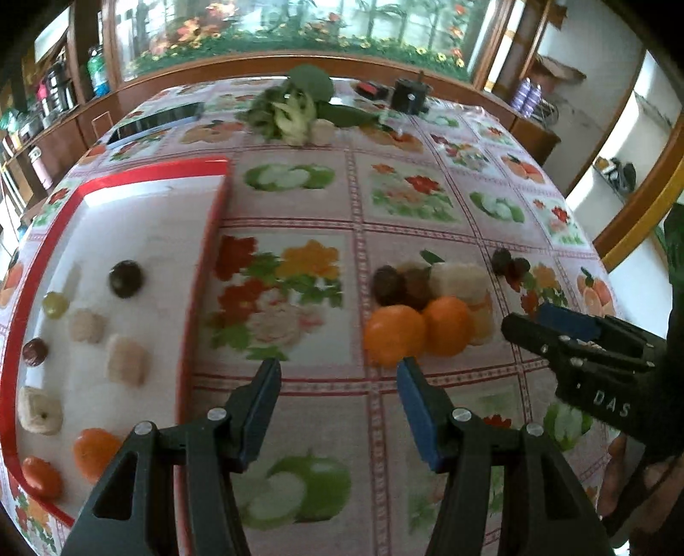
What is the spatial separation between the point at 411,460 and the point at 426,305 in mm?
97

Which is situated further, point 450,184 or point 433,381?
point 450,184

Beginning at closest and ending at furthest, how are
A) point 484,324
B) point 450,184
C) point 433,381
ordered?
point 433,381
point 484,324
point 450,184

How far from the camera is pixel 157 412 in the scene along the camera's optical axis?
0.375ft

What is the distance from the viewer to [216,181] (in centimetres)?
20.2

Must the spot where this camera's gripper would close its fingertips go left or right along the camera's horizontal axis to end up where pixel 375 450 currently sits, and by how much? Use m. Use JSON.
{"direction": "right", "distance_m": 0.021}

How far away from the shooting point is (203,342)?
0.468 feet

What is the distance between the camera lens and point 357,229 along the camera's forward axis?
20.3cm

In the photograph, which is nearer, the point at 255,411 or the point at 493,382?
the point at 255,411

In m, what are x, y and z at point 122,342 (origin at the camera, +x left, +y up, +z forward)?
(0.121, -0.027, 0.110)

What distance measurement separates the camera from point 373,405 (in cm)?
14.0

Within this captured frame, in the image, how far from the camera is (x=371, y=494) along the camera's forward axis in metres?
0.113

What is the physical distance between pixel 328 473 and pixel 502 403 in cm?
12.6

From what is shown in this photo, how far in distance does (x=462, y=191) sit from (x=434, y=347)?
0.208 metres

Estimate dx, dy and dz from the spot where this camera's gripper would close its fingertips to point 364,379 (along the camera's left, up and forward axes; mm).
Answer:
(-16, -14, 16)

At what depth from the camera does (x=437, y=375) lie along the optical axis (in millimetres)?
154

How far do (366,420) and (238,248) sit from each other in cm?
14.3

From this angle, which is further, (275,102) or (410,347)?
(275,102)

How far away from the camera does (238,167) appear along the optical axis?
228 mm

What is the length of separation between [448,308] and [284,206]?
14.9cm

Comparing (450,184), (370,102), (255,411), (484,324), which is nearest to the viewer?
(255,411)

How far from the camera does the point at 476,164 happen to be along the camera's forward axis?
30.7 cm

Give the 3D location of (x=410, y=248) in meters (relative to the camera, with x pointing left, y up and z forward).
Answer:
(-0.058, 0.037, 0.201)

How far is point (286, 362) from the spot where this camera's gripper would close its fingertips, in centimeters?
3.3

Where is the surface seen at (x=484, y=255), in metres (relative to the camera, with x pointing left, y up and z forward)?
(-0.135, 0.037, 0.214)

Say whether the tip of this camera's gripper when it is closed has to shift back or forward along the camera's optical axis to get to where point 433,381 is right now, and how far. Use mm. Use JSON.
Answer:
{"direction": "forward", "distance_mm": 21}

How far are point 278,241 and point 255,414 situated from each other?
0.445ft
